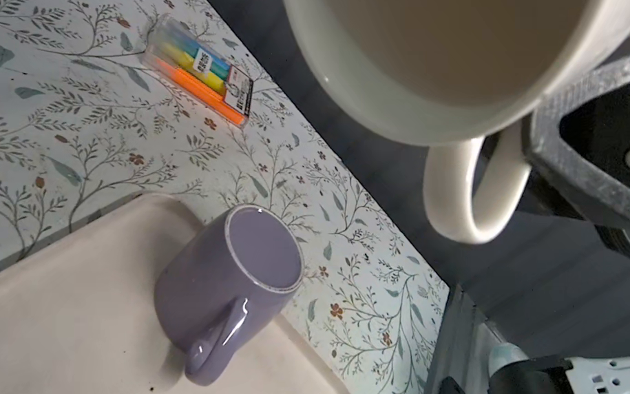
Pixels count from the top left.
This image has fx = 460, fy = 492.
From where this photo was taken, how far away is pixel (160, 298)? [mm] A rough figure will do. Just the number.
358
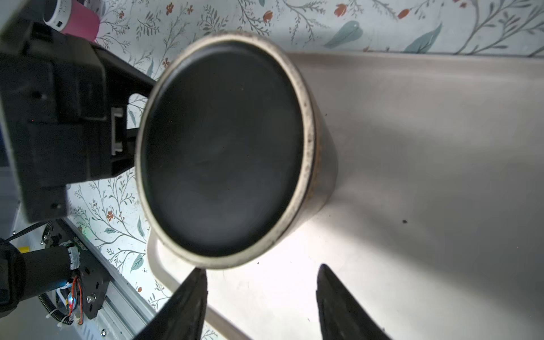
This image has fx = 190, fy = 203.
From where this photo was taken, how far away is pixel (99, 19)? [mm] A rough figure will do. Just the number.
370
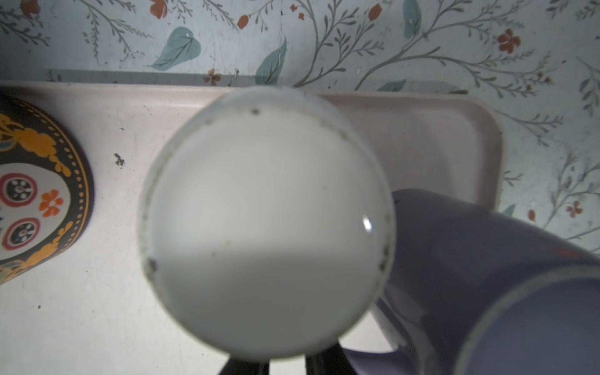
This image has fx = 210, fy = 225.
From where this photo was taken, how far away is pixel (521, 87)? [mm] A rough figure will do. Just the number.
145
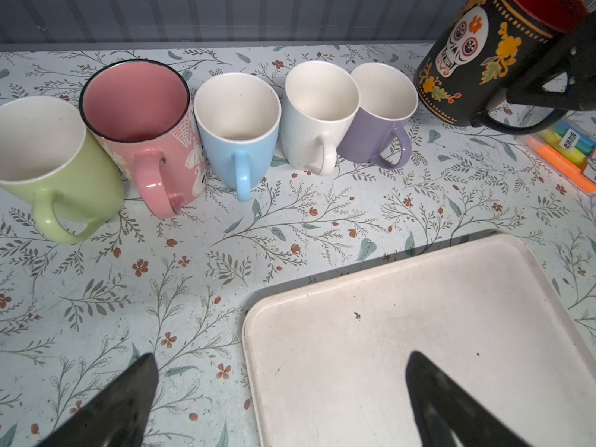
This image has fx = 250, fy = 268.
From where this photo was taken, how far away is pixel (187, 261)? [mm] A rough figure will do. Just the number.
275
